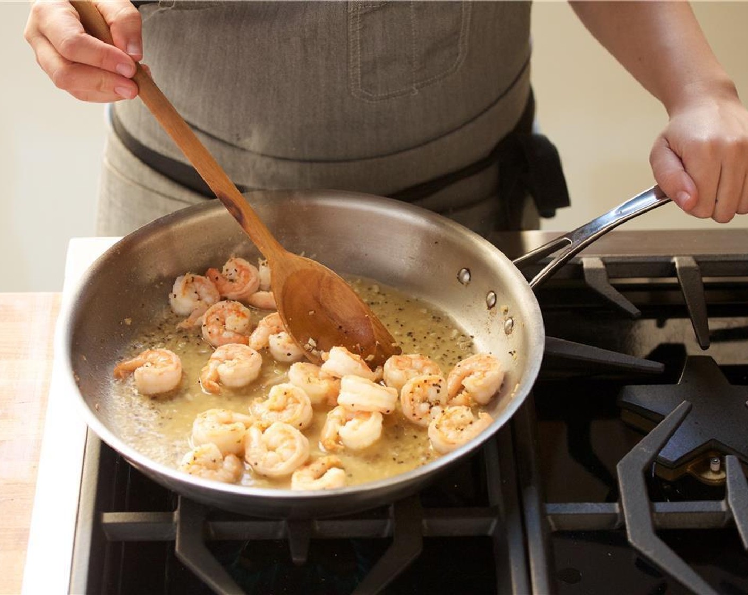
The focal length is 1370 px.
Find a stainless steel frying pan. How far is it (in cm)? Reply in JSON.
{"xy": [341, 249], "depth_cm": 93.5}
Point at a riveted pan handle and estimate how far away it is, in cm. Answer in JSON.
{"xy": [590, 234], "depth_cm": 86.4}
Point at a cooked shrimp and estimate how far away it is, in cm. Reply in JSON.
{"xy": [152, 371], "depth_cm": 81.8}
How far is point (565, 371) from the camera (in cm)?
85.7
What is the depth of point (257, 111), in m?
0.963
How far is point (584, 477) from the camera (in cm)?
79.9
